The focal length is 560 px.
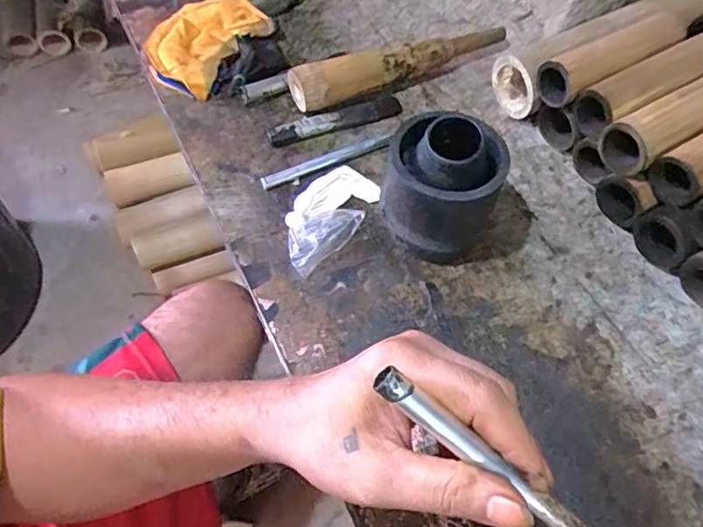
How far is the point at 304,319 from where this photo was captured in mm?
504

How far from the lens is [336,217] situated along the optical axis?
53.1 cm

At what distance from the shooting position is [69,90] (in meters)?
1.307

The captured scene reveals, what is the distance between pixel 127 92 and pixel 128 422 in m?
1.159

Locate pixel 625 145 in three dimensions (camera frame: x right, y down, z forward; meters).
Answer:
(0.266, -0.115, 0.536)

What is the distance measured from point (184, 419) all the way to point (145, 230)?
77.9 centimetres

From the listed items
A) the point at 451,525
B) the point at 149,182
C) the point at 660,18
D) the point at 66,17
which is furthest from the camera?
the point at 66,17

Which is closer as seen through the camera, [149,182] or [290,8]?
[290,8]

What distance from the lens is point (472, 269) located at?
0.542m

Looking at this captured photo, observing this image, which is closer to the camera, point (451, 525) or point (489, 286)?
point (451, 525)

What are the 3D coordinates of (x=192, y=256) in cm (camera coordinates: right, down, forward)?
(-28.5, -1.4, 101.9)

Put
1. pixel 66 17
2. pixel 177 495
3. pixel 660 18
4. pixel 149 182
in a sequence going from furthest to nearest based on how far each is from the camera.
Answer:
pixel 66 17 > pixel 149 182 > pixel 660 18 > pixel 177 495

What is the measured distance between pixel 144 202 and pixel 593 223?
2.624 feet

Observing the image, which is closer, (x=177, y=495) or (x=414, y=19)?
(x=177, y=495)

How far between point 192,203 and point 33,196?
0.426m

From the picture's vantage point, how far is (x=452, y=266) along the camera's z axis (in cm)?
54.3

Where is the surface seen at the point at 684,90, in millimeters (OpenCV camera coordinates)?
(330, -172, 546)

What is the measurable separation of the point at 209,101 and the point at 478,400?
515 millimetres

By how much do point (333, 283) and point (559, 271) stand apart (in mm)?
223

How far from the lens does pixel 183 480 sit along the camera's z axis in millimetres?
322

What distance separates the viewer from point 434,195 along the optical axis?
0.467 meters

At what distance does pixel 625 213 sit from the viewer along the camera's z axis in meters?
0.564

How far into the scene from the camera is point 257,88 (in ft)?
2.084
